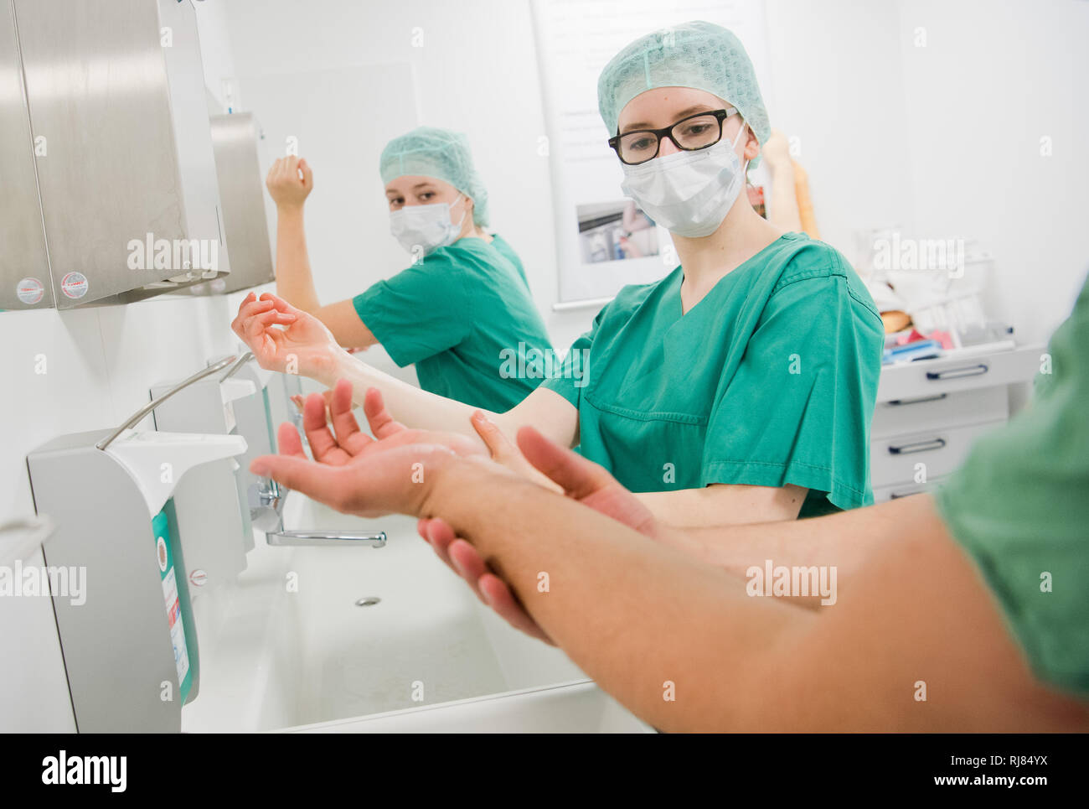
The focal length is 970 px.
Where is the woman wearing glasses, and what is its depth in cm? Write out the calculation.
Pixel: (692, 336)
Endpoints: (600, 79), (779, 519)
Span in pixels = sqrt((779 - 600)^2 + (519 - 79)^2) = 475 px
Real span: about 52.3 cm
Depth = focal length * real span / span in pixels = 970 * 52.3 / 475 = 106.8 cm
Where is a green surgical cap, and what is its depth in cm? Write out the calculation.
Pixel: (685, 69)
Endpoints: (605, 69), (755, 75)
Span in pixels = sqrt((755 - 605)^2 + (75 - 69)^2) = 150 px
Real span: about 16.8 cm
Depth = focal length * real span / span in pixels = 970 * 16.8 / 150 = 108.6 cm
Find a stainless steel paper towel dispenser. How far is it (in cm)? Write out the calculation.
Pixel: (240, 202)
Endpoints: (234, 112), (247, 287)
Span in pixels = sqrt((247 - 234)^2 + (287 - 112)^2) = 175 px
Real span: about 26.8 cm
Depth = focal length * real span / span in pixels = 970 * 26.8 / 175 = 148.5 cm
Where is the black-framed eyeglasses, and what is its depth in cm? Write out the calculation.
Pixel: (675, 132)
Endpoints: (616, 152), (736, 113)
Span in pixels = sqrt((736 - 616)^2 + (152 - 113)^2) = 126 px
Real span: about 14.5 cm
Depth = focal length * real span / span in pixels = 970 * 14.5 / 126 = 111.6 cm
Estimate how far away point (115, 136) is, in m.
0.81
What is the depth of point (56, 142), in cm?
81.7
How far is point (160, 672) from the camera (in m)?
0.85
